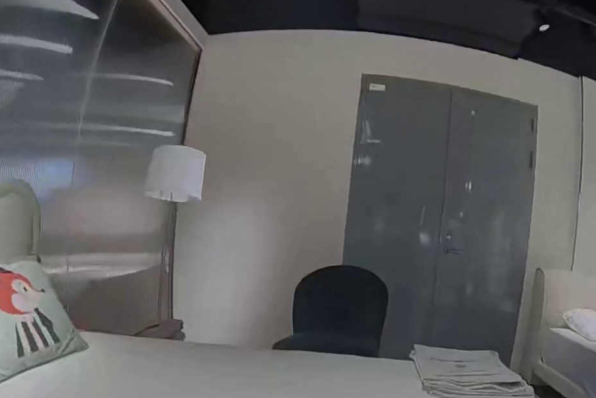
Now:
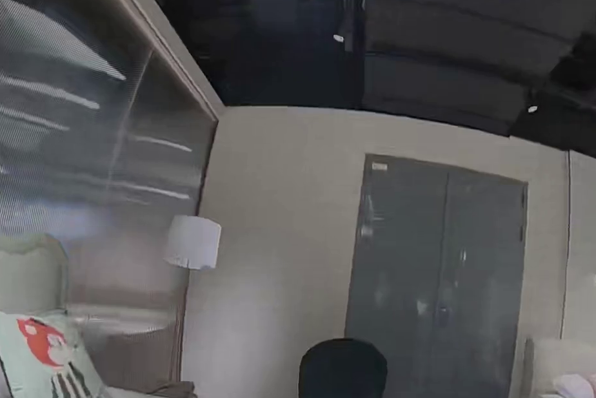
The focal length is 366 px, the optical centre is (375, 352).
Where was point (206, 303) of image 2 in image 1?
[195, 241]
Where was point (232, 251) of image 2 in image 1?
[221, 183]
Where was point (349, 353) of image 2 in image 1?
[347, 280]
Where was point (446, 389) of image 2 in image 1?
[452, 322]
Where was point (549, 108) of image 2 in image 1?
[561, 29]
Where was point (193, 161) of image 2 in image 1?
[176, 96]
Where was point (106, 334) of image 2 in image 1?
[86, 280]
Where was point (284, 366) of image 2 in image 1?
[278, 295]
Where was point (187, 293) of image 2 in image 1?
[174, 233]
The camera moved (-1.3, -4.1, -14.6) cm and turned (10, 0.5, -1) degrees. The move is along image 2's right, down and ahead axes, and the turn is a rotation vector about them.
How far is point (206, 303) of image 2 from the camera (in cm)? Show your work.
Same point in image 1: (195, 241)
Lens distortion: too large to triangulate
Depth ~ 272.7 cm
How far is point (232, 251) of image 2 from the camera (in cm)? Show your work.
Same point in image 1: (221, 183)
Lens distortion: too large to triangulate
Depth ~ 273.9 cm
